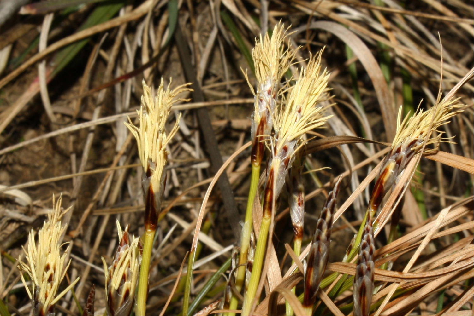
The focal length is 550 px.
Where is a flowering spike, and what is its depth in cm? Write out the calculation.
Position in the image: (320, 248)
Endpoints: (306, 308), (340, 176)
Size in pixels = sqrt((340 - 306)**2 + (308 - 176)**2) = 136 px
Actual size ~ 2.0 cm
Distance = focal length * actual size / size in pixels = 550 * 2.0 / 136 = 8.1 cm
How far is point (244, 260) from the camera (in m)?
0.098
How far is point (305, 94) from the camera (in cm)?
8.7
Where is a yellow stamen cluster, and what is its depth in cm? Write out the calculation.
Position in the image: (269, 73)
Endpoints: (253, 136), (279, 22)
Size in pixels = sqrt((279 - 253)**2 + (136 - 22)**2) = 117 px
Actual size ~ 2.0 cm
Distance = focal length * actual size / size in pixels = 550 * 2.0 / 117 = 9.4 cm
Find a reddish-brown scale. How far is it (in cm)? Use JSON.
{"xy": [268, 196], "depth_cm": 8.8}
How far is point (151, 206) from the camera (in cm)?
8.9
